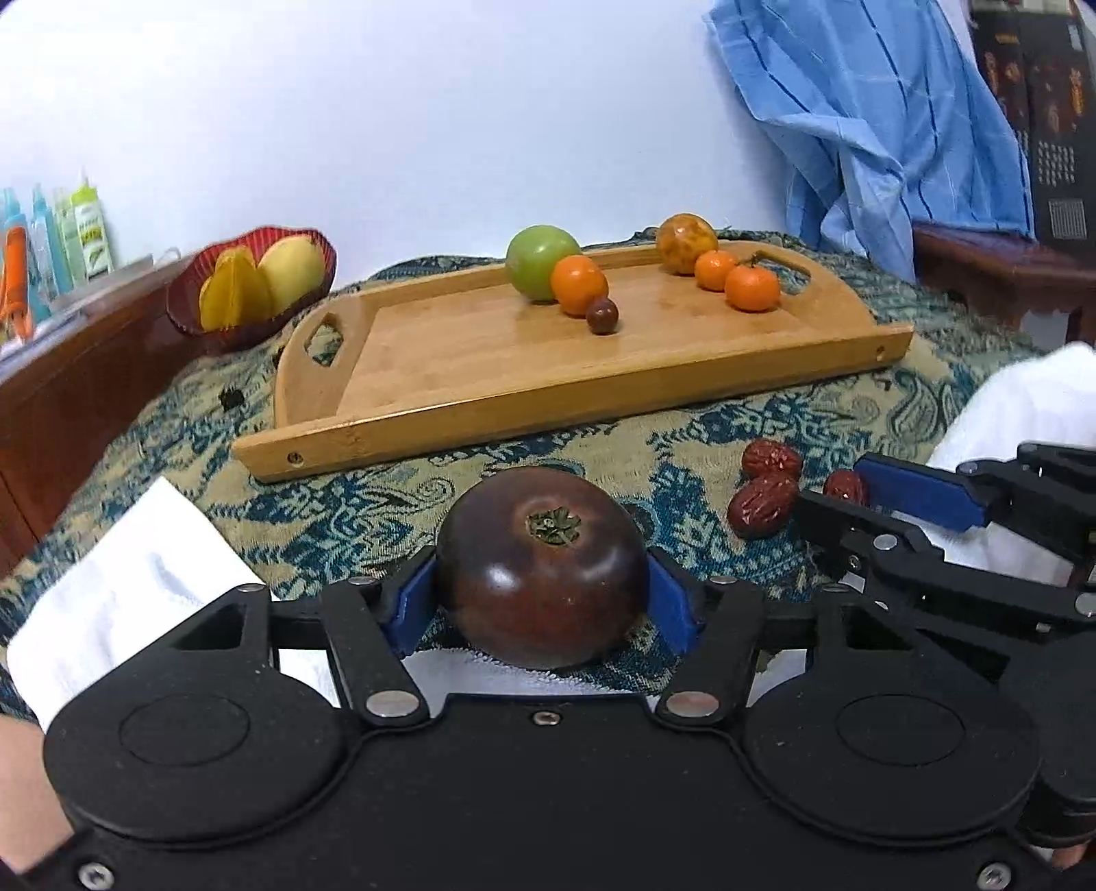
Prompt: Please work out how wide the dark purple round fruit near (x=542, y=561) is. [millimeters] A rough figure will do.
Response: 58

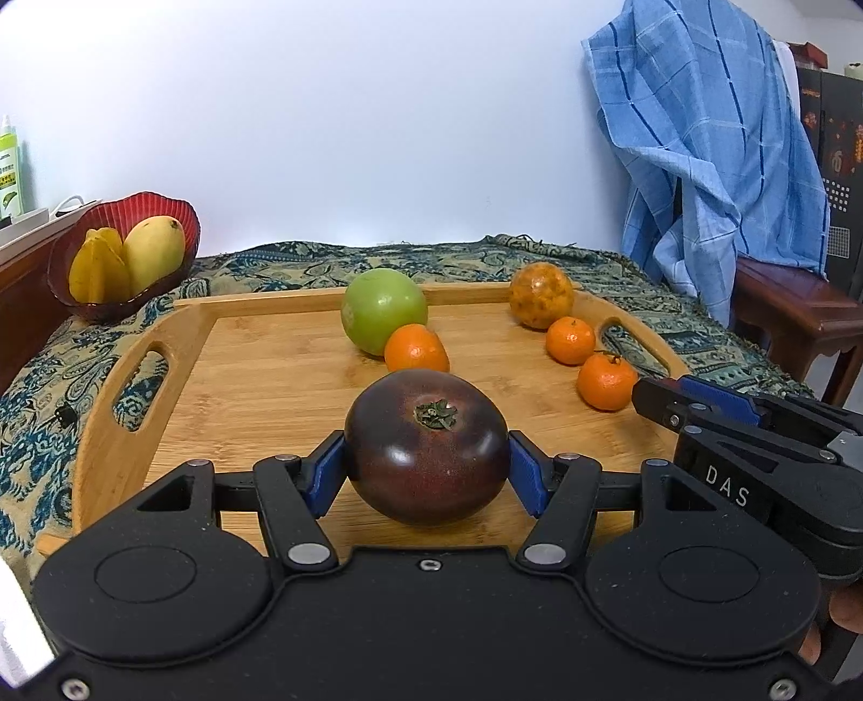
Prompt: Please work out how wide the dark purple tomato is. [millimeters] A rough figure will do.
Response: 56

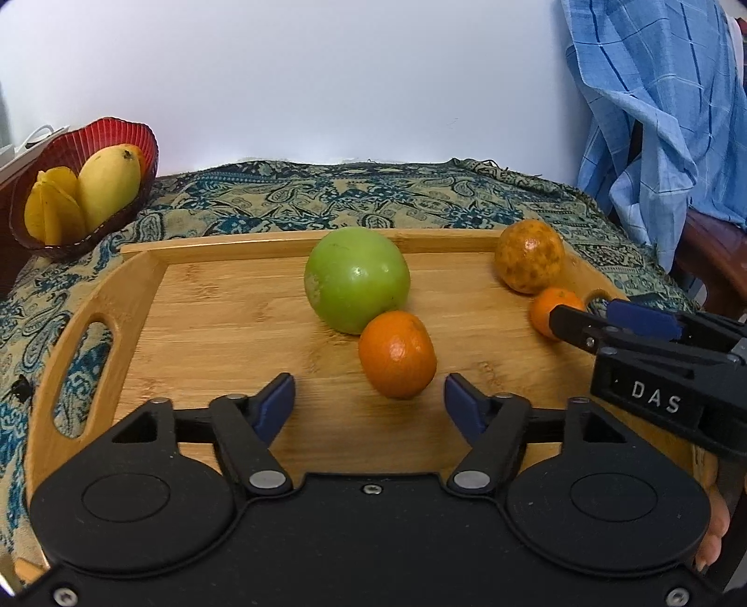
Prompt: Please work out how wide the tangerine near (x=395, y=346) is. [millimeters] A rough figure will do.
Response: 35

